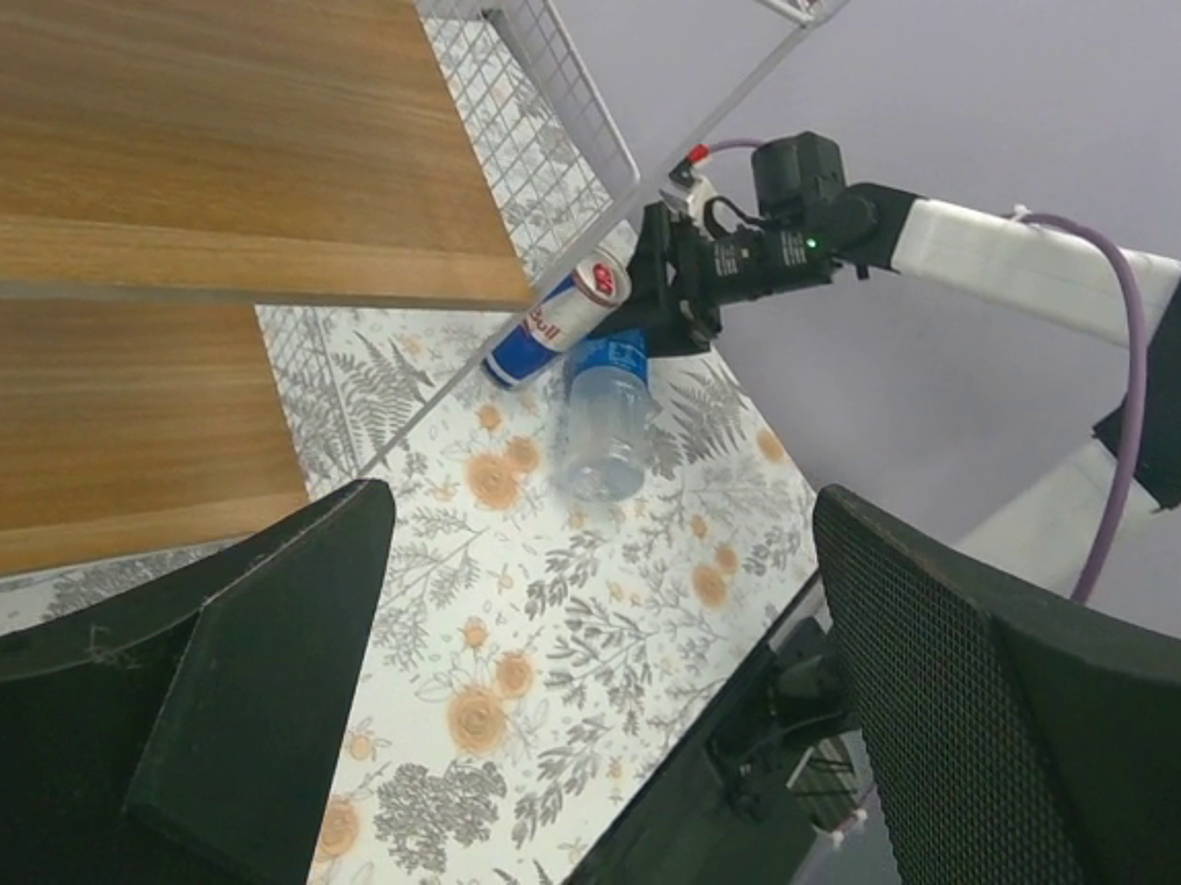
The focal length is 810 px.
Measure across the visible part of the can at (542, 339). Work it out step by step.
True span: about 13.9 cm
Edges: (498, 382), (621, 264)
Apparent span = sqrt((621 - 498)^2 + (382 - 264)^2) = 170 px
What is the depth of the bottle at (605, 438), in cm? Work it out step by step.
True span: about 13.8 cm
Edges: (604, 501), (608, 337)
Apparent span = sqrt((608 - 604)^2 + (501 - 337)^2) = 164 px
Distance from the camera = focal length * true span / apparent span = 810 * 13.8 / 164 = 68.2 cm
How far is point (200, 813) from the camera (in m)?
0.083
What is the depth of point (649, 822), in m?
0.543
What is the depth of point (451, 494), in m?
0.574
